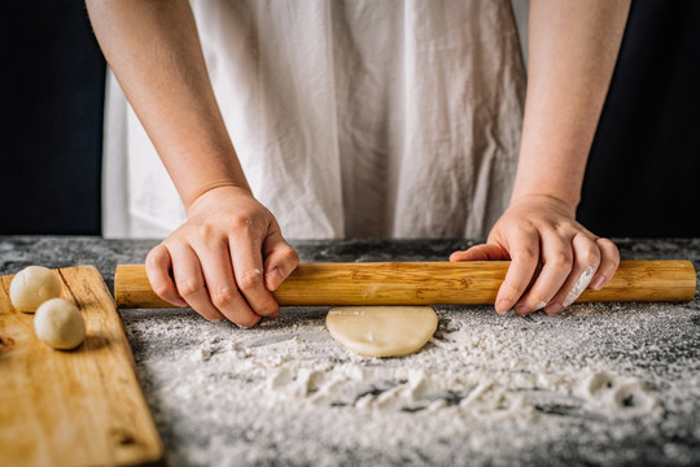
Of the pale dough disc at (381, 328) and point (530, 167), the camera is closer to the pale dough disc at (381, 328).
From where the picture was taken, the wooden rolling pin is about five hundred sixty-one millimetres away.
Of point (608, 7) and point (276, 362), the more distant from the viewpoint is point (608, 7).
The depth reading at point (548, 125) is six hundred forty-nine millimetres.
